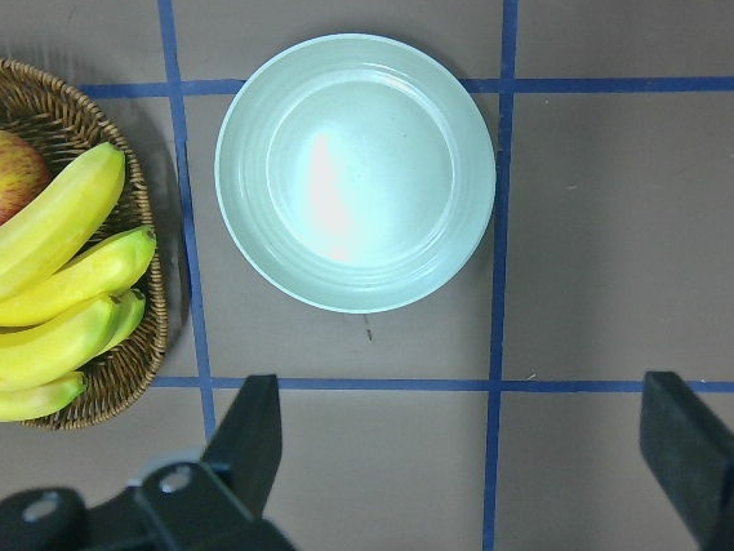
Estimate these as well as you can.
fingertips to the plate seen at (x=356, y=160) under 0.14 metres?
nope
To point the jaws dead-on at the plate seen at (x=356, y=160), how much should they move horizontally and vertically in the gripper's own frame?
0.062 metres to the left and 0.037 metres up
